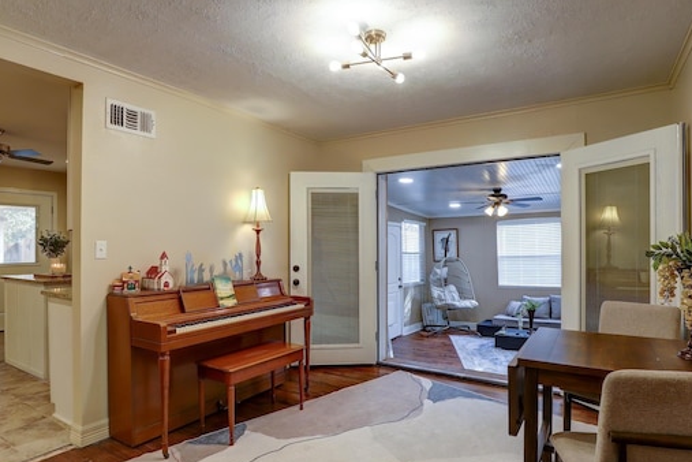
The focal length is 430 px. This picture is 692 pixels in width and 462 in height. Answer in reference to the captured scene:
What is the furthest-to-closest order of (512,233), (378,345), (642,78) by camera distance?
1. (512,233)
2. (378,345)
3. (642,78)

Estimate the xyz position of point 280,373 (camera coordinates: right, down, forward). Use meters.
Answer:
(-0.60, 1.31, 3.87)

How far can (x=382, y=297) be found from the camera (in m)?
4.62

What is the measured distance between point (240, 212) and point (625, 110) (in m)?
3.24

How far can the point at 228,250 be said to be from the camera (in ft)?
12.0

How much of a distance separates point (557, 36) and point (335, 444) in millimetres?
2765

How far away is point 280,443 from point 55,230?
231 inches

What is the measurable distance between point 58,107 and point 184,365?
8.41ft

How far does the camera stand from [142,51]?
263 cm

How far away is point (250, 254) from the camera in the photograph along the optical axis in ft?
12.8

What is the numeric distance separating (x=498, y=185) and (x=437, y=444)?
417cm

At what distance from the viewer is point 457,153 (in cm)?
405

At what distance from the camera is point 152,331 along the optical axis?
245 centimetres

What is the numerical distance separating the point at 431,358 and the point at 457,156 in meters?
2.65

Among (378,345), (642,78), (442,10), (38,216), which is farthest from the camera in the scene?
(38,216)

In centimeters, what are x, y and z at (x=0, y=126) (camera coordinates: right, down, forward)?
(-348, -105, 428)

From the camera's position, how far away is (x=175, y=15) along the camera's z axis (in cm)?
226

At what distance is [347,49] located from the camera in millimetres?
2672

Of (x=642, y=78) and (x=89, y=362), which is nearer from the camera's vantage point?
(x=89, y=362)

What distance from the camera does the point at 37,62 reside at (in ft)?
8.14

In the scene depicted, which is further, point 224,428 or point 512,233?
point 512,233

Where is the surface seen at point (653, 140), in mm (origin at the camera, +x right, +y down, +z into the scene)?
(2029, -596, 2888)

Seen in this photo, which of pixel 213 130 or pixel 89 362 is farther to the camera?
pixel 213 130
